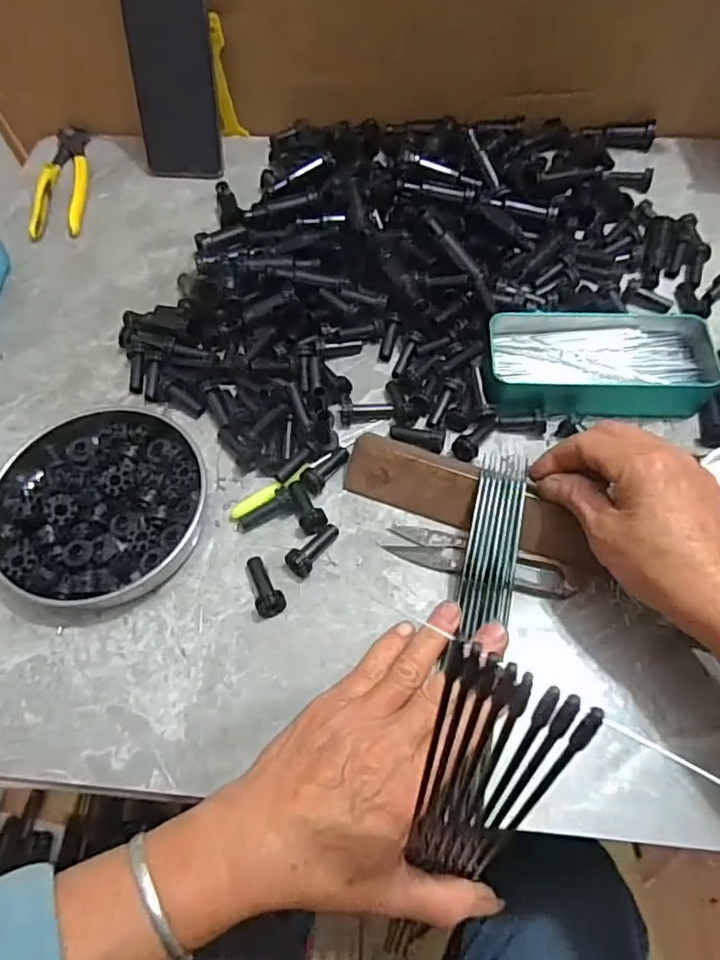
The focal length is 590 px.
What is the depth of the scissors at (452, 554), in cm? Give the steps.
Edges: (385, 543), (578, 591)
True span parallel to the image plane ~ 12.4 cm
Apparent span = sqrt((578 - 385)**2 + (591 - 543)**2) = 199 px
Depth = focal length * true span / apparent span = 590 * 12.4 / 199 = 36.8 cm
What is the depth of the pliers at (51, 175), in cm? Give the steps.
Edges: (61, 129), (40, 240)
True span parallel to the image plane ~ 11.1 cm
Apparent span = sqrt((61 - 40)**2 + (240 - 129)**2) = 113 px
Depth = focal length * true span / apparent span = 590 * 11.1 / 113 = 58.0 cm
